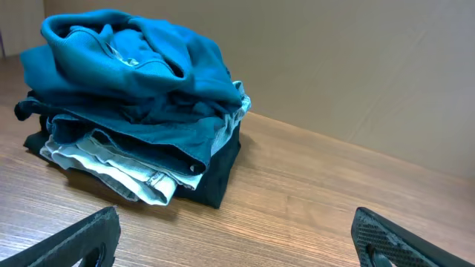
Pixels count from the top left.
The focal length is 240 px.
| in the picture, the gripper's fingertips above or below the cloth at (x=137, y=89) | below |
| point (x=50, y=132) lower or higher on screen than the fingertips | higher |
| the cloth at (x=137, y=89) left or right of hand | left |
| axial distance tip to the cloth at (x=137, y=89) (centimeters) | 18.4 |
